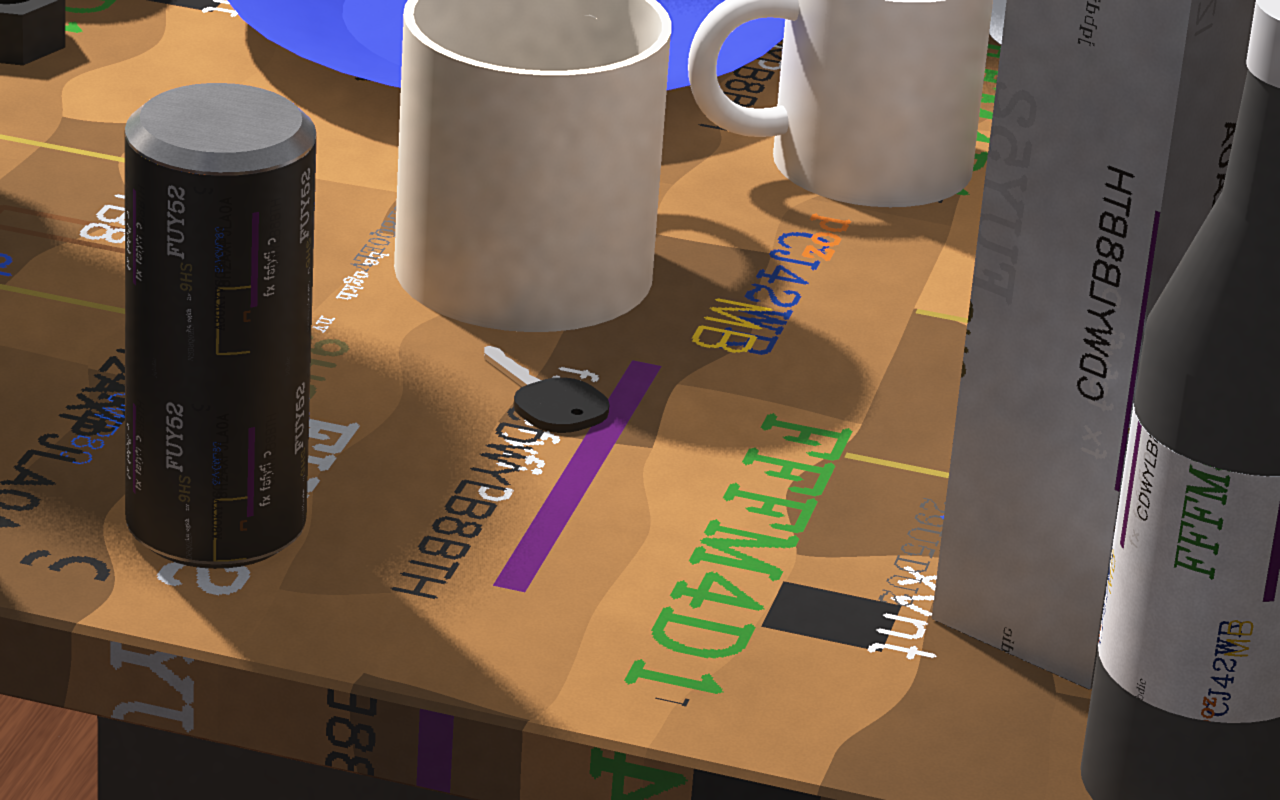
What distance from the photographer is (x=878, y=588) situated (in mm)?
1128

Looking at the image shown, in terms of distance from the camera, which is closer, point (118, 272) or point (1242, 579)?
point (1242, 579)

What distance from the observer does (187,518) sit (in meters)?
1.101

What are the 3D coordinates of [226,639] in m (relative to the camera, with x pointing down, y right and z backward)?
(0.067, -0.116, -1.082)

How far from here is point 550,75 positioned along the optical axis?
47.50 inches

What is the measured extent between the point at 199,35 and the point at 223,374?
0.385 meters

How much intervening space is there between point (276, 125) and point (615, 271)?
0.699ft

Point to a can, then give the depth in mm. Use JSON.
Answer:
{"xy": [218, 323], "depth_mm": 1069}

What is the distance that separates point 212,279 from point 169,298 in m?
0.015

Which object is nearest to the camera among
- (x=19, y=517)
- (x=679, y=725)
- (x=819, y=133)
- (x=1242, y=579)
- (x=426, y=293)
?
(x=1242, y=579)

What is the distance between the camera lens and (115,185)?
1.324 m

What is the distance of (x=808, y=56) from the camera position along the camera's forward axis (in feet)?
4.379

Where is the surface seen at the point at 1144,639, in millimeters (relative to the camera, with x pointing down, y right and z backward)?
(63, 132, -1005)

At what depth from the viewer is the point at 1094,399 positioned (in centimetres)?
104.8

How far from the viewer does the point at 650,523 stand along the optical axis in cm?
115.2

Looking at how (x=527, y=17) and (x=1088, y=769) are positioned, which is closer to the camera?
(x=1088, y=769)

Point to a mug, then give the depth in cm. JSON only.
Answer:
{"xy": [530, 158], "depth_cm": 122.0}

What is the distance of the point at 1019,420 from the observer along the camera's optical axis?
1.067m

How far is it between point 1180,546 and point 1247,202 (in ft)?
0.307
